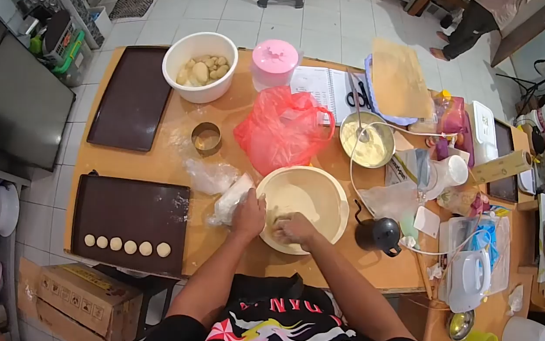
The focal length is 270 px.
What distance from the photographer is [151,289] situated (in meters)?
0.905

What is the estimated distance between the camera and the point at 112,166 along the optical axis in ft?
2.276

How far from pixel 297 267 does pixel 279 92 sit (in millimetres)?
470

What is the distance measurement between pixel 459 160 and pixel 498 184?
1.572 ft

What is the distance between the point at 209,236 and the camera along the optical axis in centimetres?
69.3

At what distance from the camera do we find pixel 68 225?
2.067 feet

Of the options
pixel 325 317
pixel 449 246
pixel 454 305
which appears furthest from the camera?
pixel 449 246

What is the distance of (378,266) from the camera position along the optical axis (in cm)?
70.2

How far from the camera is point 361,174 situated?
2.434 ft

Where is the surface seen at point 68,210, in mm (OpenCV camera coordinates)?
(-627, 103, 642)

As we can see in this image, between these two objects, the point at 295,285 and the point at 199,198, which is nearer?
the point at 295,285

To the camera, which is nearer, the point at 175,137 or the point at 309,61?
the point at 175,137

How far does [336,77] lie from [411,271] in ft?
2.175

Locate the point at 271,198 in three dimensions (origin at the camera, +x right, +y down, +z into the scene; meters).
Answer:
(-0.002, 0.074, 0.700)

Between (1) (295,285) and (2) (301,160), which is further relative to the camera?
(2) (301,160)

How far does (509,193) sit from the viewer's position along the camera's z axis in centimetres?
84.3

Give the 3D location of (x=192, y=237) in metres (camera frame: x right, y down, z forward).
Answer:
(-0.212, 0.173, 0.671)

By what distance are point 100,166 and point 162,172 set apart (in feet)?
0.697

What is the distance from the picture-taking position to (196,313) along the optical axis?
13.37 inches

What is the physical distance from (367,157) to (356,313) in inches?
18.68

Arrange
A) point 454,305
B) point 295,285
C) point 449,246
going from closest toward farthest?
point 295,285 → point 454,305 → point 449,246

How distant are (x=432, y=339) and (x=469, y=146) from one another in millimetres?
688

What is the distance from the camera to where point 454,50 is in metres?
1.881
